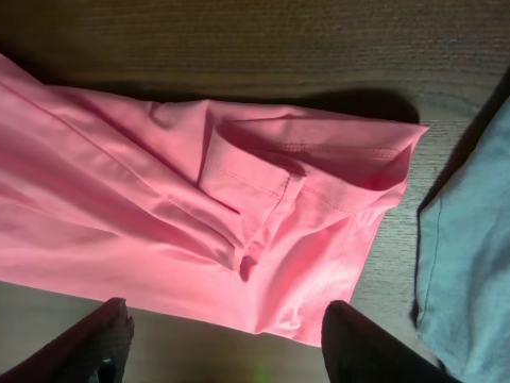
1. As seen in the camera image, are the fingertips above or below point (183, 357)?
above
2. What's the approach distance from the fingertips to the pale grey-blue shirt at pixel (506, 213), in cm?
11.0 centimetres
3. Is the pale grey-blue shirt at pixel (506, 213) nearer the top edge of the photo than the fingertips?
yes
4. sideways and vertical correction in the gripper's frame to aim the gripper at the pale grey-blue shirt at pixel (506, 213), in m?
0.168 metres to the right, 0.026 metres down
